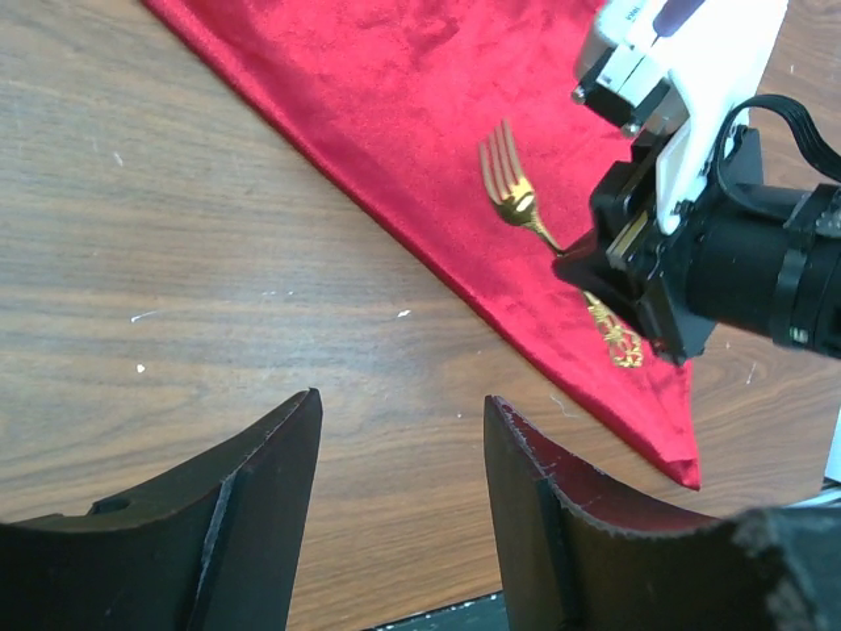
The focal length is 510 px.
Is the gripper's aim off the fork at pixel <511, 195> by no more than 0.03 m?
No.

Is the separation between the napkin at pixel <394, 118> and the tool tip below 0.08 m?
No.

Report the depth value at the fork at pixel <511, 195>. Give it in m. Just the number.
0.281

